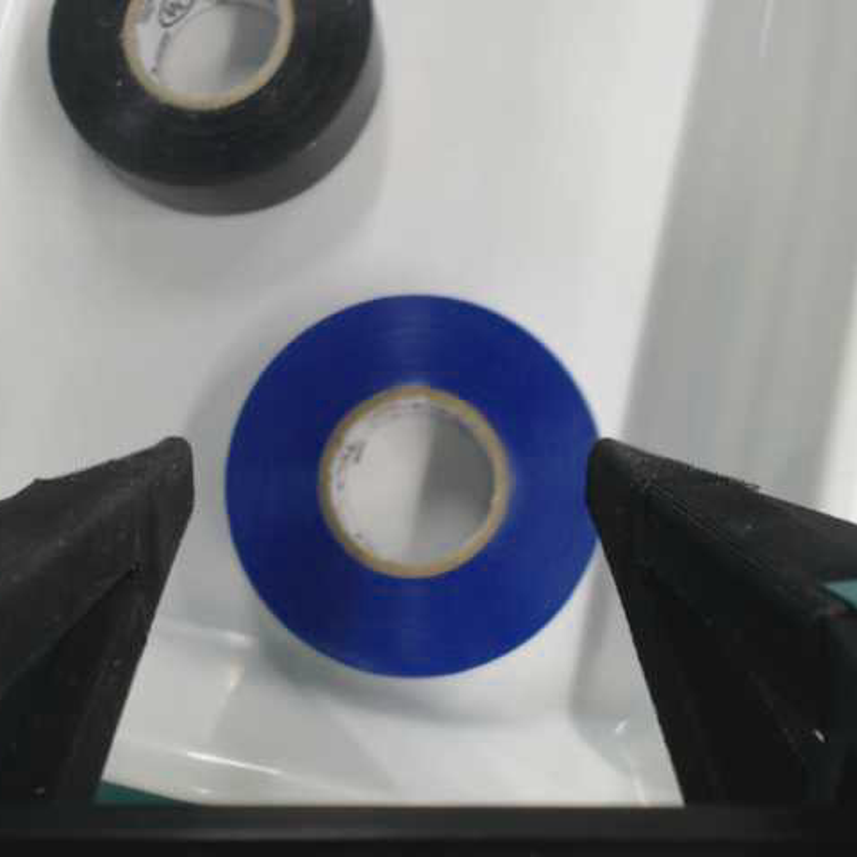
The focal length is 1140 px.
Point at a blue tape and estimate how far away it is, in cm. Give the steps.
Position in the image: (395, 625)
Endpoints: (411, 297), (411, 675)
Size in the image = 675 − 297 = 378 px
Physical size ≈ 7.5 cm
Distance from the camera = focal length × physical size ÷ size in the image = 1140 × 7.5 ÷ 378 = 22.6 cm
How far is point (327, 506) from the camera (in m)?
0.22
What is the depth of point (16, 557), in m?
0.11
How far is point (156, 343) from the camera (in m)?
0.25
